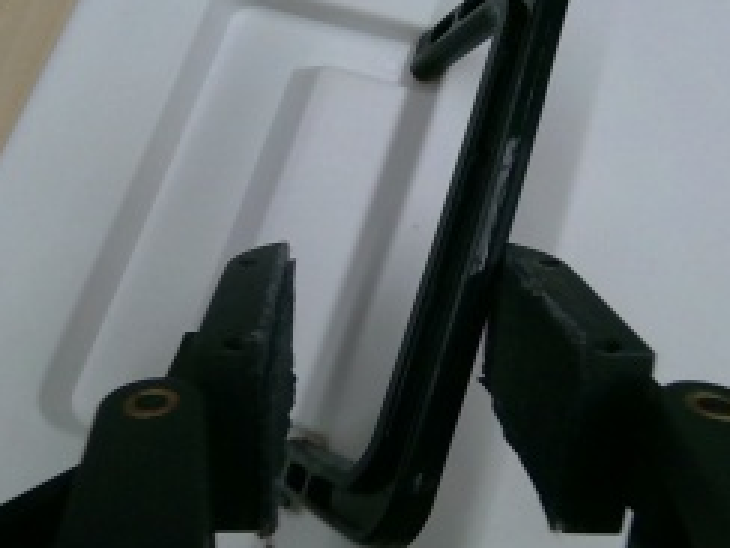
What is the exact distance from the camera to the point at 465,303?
98 mm

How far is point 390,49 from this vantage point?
195 millimetres

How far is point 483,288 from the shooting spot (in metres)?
0.100

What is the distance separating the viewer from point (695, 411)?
7.1cm

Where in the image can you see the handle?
[495,148]

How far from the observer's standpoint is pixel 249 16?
200 millimetres

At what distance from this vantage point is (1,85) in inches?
12.18

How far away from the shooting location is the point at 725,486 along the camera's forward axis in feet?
0.194
